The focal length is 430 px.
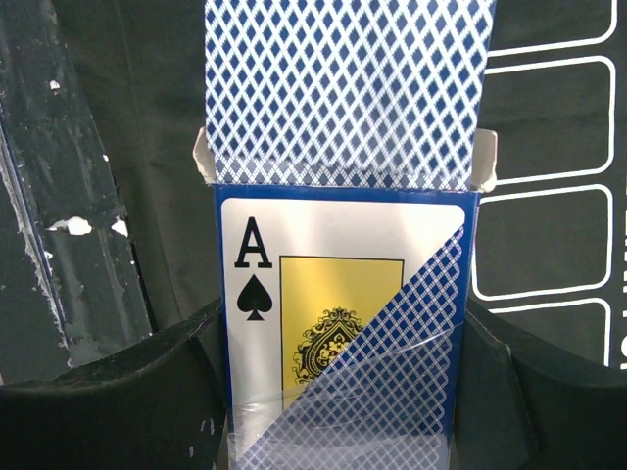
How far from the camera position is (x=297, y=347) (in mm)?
113

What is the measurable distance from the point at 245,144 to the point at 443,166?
0.154 ft

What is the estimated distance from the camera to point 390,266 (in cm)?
10.5

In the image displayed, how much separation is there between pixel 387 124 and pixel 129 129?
23.2 centimetres

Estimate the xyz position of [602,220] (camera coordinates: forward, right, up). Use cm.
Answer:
(26.4, 19.0, 0.9)

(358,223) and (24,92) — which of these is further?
(24,92)

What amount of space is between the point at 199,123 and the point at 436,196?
0.21m

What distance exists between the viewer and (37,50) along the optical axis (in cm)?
27.8

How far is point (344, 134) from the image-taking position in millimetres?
99

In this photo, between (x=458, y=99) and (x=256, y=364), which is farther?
(x=256, y=364)

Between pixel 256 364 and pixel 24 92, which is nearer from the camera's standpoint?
pixel 256 364

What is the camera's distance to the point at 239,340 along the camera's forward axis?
11.4cm

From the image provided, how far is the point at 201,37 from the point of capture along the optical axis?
264 mm

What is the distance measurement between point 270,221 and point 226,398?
5.4cm

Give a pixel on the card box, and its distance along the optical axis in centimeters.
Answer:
[325, 294], 10.9 centimeters

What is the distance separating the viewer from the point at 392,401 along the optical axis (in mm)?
114

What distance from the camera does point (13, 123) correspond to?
289 millimetres

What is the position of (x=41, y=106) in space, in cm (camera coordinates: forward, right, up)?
(28.5, -17.3, 8.2)

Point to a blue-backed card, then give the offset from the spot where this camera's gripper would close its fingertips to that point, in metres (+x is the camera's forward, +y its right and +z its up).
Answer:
[351,87], offset (-0.052, -0.002, 0.054)
